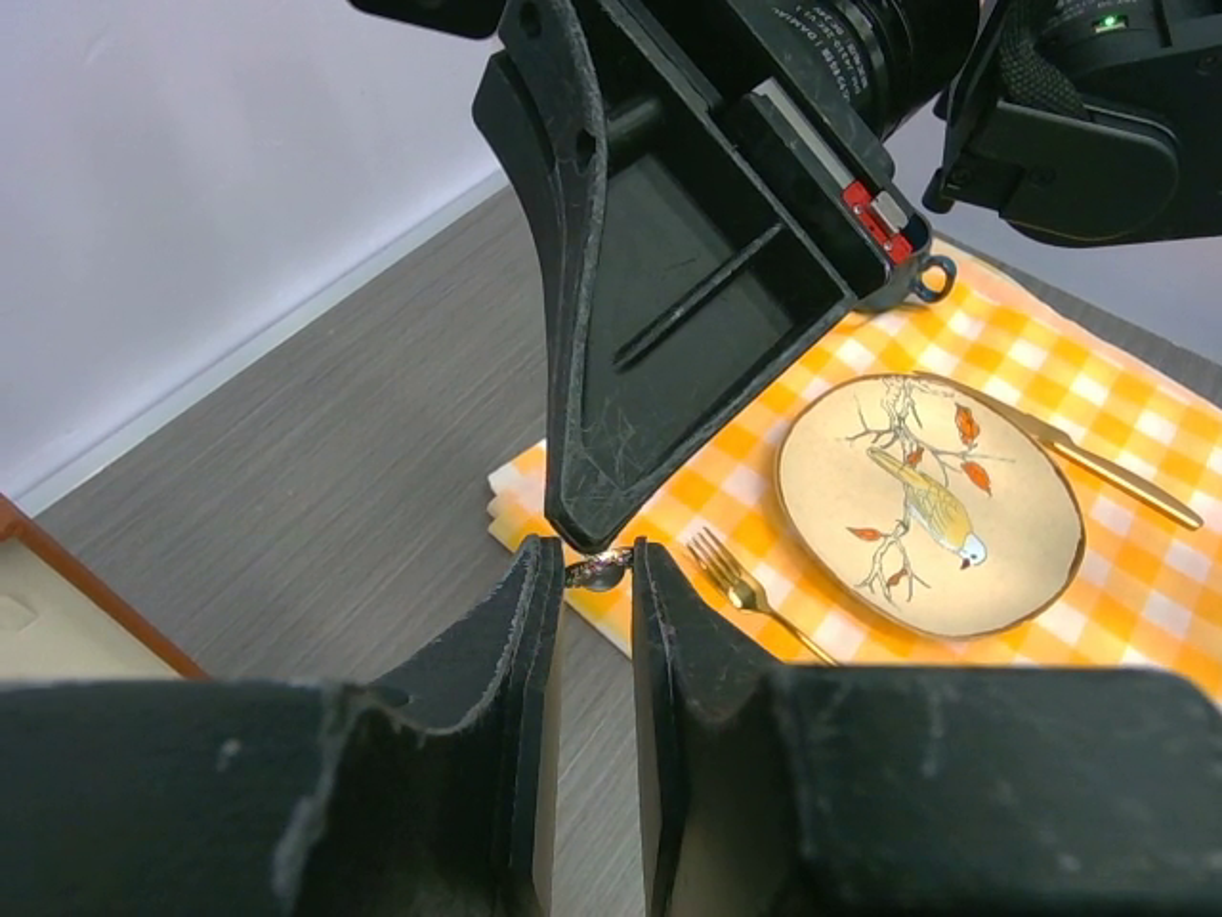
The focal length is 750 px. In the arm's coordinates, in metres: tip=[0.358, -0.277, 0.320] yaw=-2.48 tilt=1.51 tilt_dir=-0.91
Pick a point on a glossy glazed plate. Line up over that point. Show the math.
Glossy glazed plate: pixel (930, 499)
Spot straight below the gripper: (595, 554)
Error right in the picture ≈ 0.227 m
Error up in the picture ≈ 0.205 m
Picture right, in the arm's axes = (cos(yaw), sin(yaw)) = (cos(-2.48), sin(-2.48)) = (-0.789, -0.614)
Picture up, in the arm's axes = (-sin(yaw), cos(yaw)) = (0.614, -0.789)
Move = error right · picture right + error up · picture up = 0.227 · (-0.789, -0.614) + 0.205 · (0.614, -0.789) = (-0.053, -0.301) m
Target = tip + move = (0.358, -0.277) + (-0.053, -0.301) = (0.305, -0.578) m
Length of the move = √((-0.053)² + (-0.301)²) = 0.306 m
Already lined up (within 0.02 m)? 0.306 ≥ 0.02, so no
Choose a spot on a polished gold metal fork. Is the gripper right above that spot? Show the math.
Polished gold metal fork: pixel (736, 583)
Spot straight below the gripper: (595, 554)
Error right in the picture ≈ 0.089 m
Error up in the picture ≈ 0.144 m, after correcting for the viewing angle (in raw pixels, the point is below the landing spot)
Picture right, in the arm's axes = (cos(yaw), sin(yaw)) = (cos(-2.48), sin(-2.48)) = (-0.789, -0.614)
Picture up, in the arm's axes = (-sin(yaw), cos(yaw)) = (0.614, -0.789)
Move = error right · picture right + error up · picture up = 0.089 · (-0.789, -0.614) + 0.144 · (0.614, -0.789) = (0.018, -0.168) m
Target = tip + move = (0.358, -0.277) + (0.018, -0.168) = (0.376, -0.445) m
Length of the move = √(0.018² + (-0.168)²) = 0.169 m
Lined up (within 0.02 m)? 0.169 ≥ 0.02, so no
